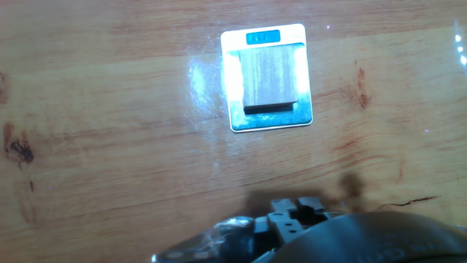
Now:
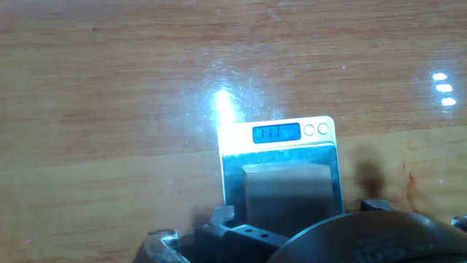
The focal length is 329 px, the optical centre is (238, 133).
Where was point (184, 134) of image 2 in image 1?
[197, 41]
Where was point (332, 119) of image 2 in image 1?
[303, 26]
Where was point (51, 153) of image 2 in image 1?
[104, 54]
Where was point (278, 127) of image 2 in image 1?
[264, 33]
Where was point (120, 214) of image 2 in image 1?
[154, 97]
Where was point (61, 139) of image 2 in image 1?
[110, 45]
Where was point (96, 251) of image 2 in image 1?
[138, 123]
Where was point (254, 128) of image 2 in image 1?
[247, 34]
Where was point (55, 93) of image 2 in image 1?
[105, 12]
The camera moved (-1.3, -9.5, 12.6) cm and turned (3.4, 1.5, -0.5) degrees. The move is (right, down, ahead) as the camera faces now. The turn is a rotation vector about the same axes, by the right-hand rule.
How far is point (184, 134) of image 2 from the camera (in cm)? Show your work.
Match in image 1: (197, 41)
Lens distortion: small
With the camera's turn undone = (197, 41) rotated by (-3.4, -1.5, 0.5) degrees = (190, 61)
Disparity in y = 61 − 134 = -73 px
Pixels from centre = 61 − 133 = -72 px
Depth = (focal length × move down − pixels from centre × move ahead) / disparity = (329 × (-9.5) − (-72) × 12.6) / (-73) = (-3125.5 − (-907.2)) / (-73) = -2218.3 / (-73) = 30.4 cm
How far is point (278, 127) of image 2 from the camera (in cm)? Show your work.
Match in image 1: (264, 33)
Lens distortion: small
With the camera's turn undone = (264, 33) rotated by (-3.4, -1.5, 0.5) degrees = (256, 54)
Disparity in y = 54 − 127 = -73 px
Pixels from centre = 54 − 133 = -79 px
Depth = (focal length × move down − pixels from centre × move ahead) / disparity = (329 × (-9.5) − (-79) × 12.6) / (-73) = (-3125.5 − (-995.4)) / (-73) = -2130.1 / (-73) = 29.2 cm
